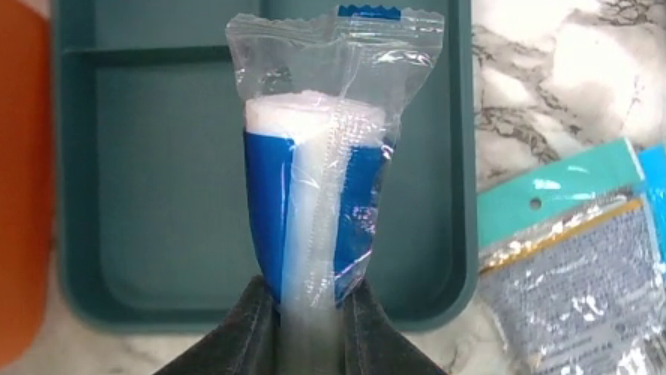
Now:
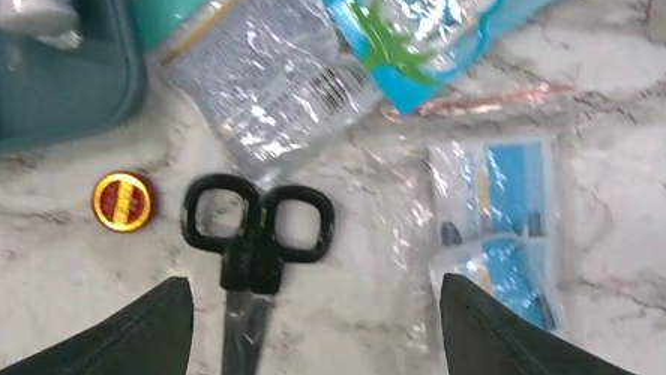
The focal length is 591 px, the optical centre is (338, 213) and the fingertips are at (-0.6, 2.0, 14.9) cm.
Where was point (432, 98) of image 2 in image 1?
out of view
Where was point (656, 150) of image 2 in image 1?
out of view
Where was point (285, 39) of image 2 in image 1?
[618, 288]
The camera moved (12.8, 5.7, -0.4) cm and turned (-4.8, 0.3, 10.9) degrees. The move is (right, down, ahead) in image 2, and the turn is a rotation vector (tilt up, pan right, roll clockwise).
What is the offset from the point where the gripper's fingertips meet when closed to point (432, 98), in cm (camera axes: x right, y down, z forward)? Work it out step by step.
In image 1: out of view, so can't triangulate
Estimated depth ≈ 24.5 cm
Right of the camera = (x − centre x) × depth / focal length = (432 − 338) × 24.5 / 591 = 3.9 cm
Down from the camera = (y − centre y) × depth / focal length = (98 − 213) × 24.5 / 591 = -4.8 cm
From the fingertips = (right, down, depth) − fingertips = (3.9, -4.8, 24.5) − (-0.6, 2.0, 14.9) = (4.5, -6.8, 9.6) cm
Between the fingers? no
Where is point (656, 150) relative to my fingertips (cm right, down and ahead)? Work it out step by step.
In image 1: out of view, so can't triangulate
Estimated depth ≈ 24.6 cm
Right of the camera ≈ 13.4 cm
Down from the camera ≈ -2.6 cm
From the fingertips = (right, down, depth) − fingertips = (13.4, -2.6, 24.6) − (-0.6, 2.0, 14.9) = (14.0, -4.6, 9.7) cm
Between the fingers? no
